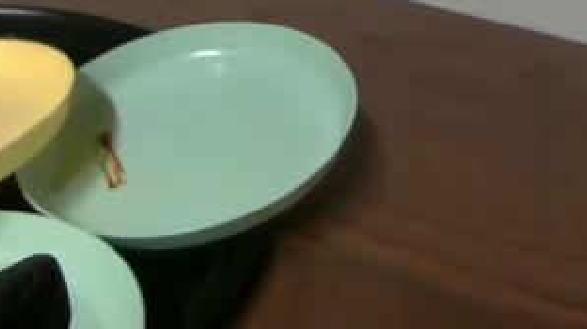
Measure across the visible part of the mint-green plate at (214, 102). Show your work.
Physical size ≈ 17.4 cm
Edge pixels: (19, 178), (355, 94)
Size in pixels = √((355 − 19)² + (178 − 94)²) = 346 px
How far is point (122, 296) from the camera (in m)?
0.254
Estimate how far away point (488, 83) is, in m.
0.495
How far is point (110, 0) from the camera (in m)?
0.526
